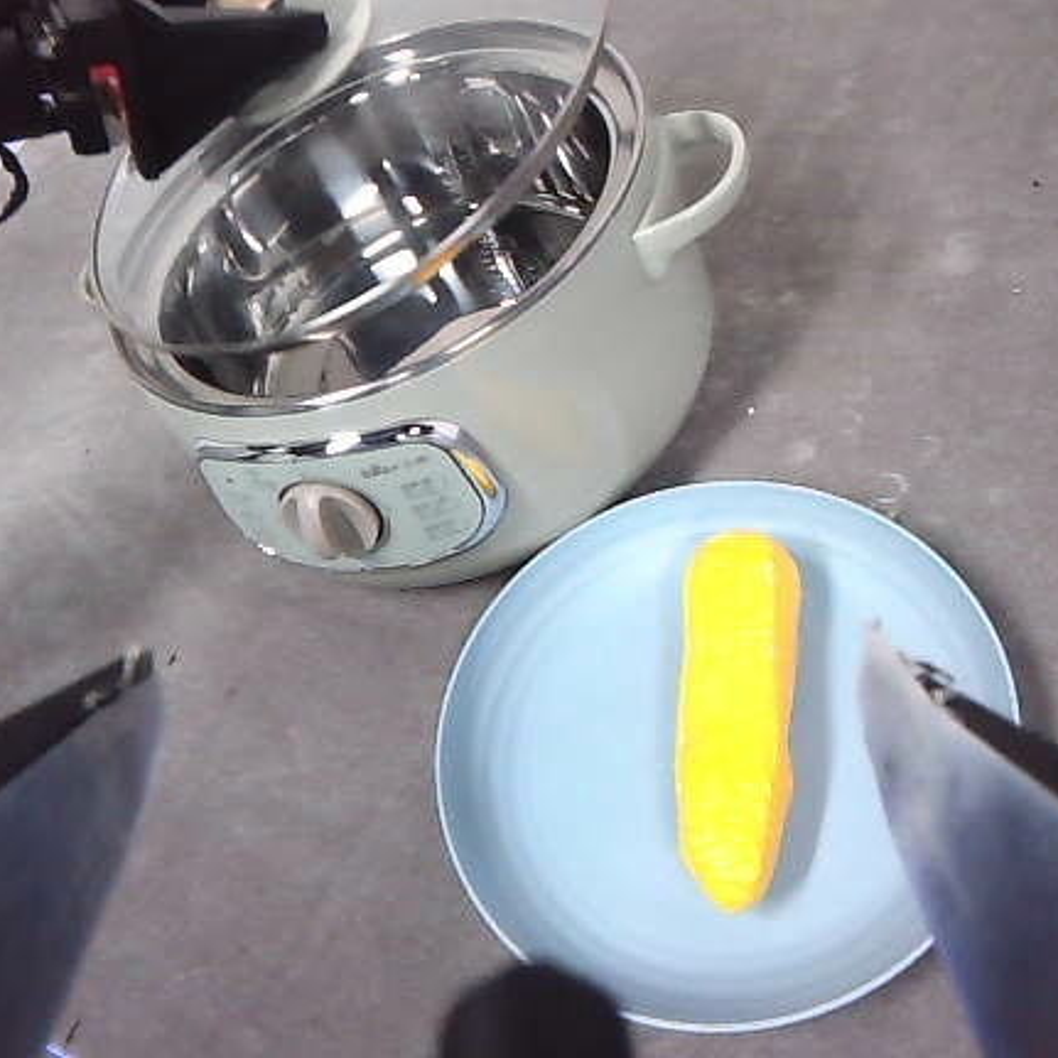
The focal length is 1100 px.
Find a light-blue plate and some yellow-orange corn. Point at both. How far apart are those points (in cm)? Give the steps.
Light-blue plate: at (548, 789), depth ≈ 40.5 cm
Yellow-orange corn: at (740, 715), depth ≈ 36.2 cm
Gap in the image plane ≈ 7.2 cm
Depth gap = 40.5 - 36.2 = 4.3 cm
Total distance = √(gap in the image plane² + depth gap²) = √(7.2² + 4.3²) = 8.4 cm
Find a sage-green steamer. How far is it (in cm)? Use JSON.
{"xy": [524, 371], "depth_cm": 39.1}
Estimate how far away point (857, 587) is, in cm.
41.1
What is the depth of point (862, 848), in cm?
35.6
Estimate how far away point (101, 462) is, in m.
0.624
